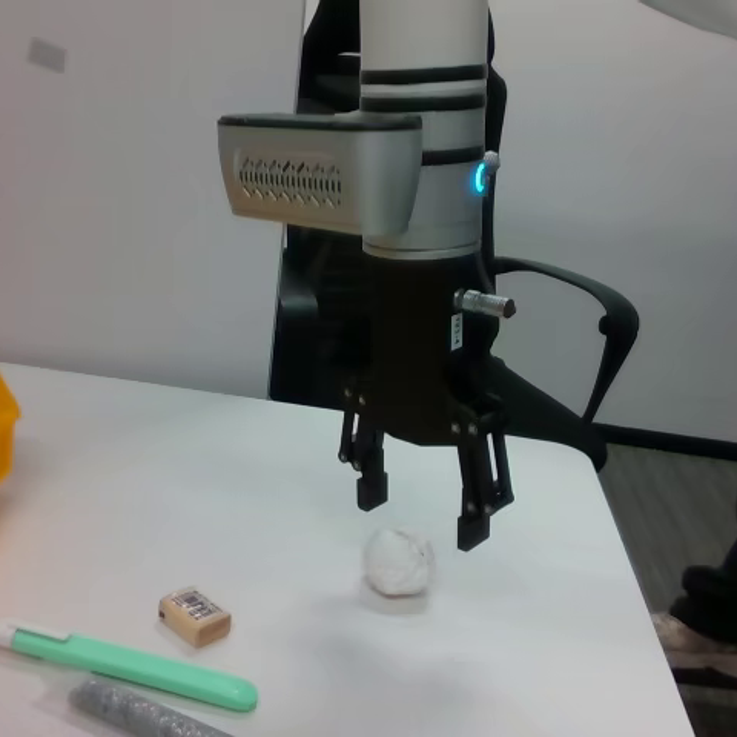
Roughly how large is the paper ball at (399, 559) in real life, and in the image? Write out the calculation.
Real span ~ 3.9 cm
Edge pixels: (399, 527), (399, 598)
Span in pixels = 598 - 527 = 71 px
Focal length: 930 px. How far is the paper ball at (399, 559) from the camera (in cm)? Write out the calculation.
Distance from the camera = focal length * real span / span in pixels = 930 * 3.9 / 71 = 51.1 cm
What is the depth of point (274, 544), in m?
0.562
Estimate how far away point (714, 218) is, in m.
2.505
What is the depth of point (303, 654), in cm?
46.1
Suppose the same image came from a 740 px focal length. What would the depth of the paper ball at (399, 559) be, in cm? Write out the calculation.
Distance from the camera = focal length * real span / span in pixels = 740 * 3.9 / 71 = 40.6 cm
